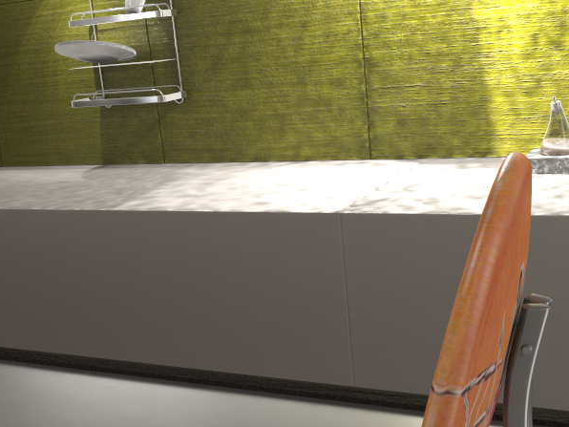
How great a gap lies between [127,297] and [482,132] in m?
0.76

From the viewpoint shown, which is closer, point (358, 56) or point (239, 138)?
point (358, 56)

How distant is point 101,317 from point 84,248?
137mm

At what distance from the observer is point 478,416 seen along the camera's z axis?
317 mm

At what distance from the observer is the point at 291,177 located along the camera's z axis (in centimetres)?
168

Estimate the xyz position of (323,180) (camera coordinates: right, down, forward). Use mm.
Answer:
(74, -64, 1622)

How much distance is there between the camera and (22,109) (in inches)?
85.5

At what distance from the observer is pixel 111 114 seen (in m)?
2.05

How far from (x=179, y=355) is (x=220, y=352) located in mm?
91

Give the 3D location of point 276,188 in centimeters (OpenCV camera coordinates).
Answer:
(-2, -5, 158)

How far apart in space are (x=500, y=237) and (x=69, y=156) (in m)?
1.95

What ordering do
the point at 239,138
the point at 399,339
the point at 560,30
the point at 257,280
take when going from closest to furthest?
the point at 399,339, the point at 257,280, the point at 560,30, the point at 239,138

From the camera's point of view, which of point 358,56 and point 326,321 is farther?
point 358,56

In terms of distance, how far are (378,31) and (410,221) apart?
0.57 meters

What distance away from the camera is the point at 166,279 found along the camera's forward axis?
4.98 feet

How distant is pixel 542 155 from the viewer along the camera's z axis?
150 cm

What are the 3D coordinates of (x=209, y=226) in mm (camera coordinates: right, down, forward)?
(-129, 23, 1449)

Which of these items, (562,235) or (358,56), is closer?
(562,235)

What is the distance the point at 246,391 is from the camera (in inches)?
24.0

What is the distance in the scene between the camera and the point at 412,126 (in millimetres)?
1734

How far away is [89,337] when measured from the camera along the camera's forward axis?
5.36 ft

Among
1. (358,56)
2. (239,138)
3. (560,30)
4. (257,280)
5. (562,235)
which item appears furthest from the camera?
(239,138)

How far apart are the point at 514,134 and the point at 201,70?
704 mm
